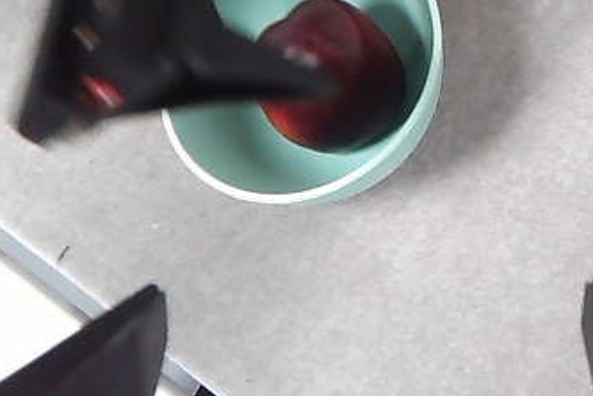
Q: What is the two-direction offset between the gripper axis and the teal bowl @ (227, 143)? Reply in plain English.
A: The alignment correction needed for the teal bowl @ (227, 143) in gripper coordinates is 61 millimetres left and 58 millimetres down.
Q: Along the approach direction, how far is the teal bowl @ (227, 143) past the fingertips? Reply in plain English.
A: The teal bowl @ (227, 143) lies ahead of the gripper tips, along the gripper axis, by 200 millimetres.
